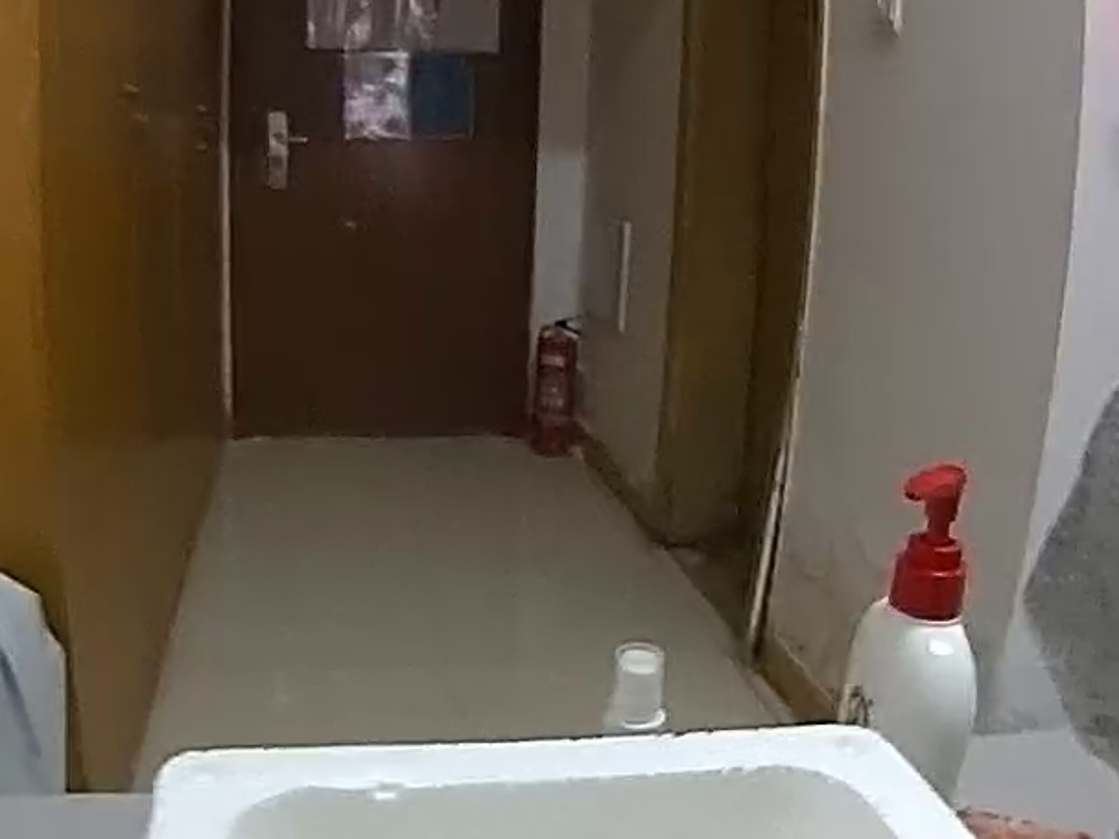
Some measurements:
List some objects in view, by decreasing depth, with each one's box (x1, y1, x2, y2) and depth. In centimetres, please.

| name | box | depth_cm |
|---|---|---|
| red fire extinguisher | [529, 321, 581, 455] | 375.5 |
| small clear bottle | [603, 642, 667, 734] | 39.5 |
| white pump bottle | [839, 463, 979, 802] | 37.3 |

